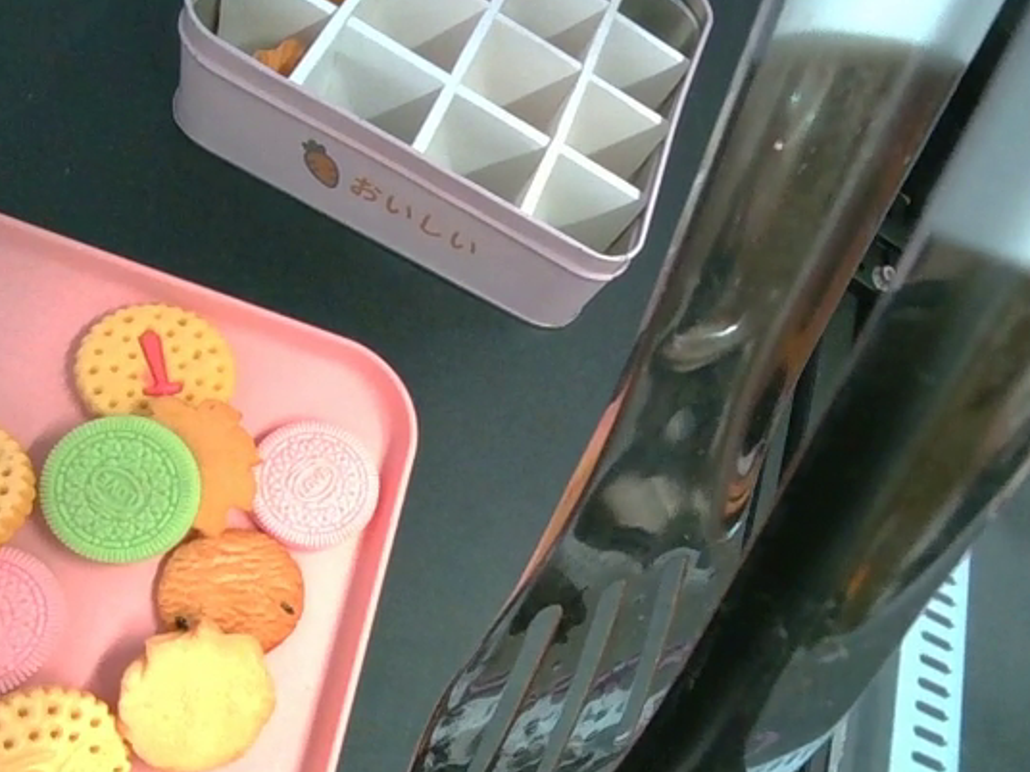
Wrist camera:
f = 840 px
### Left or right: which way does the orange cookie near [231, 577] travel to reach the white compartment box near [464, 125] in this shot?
Right

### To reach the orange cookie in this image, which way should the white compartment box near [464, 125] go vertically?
Down

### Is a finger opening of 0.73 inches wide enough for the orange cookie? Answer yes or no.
No

